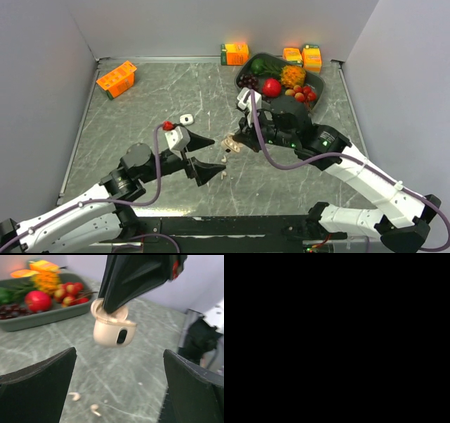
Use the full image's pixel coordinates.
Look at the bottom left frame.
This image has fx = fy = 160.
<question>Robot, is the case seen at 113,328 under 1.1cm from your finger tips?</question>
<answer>No</answer>
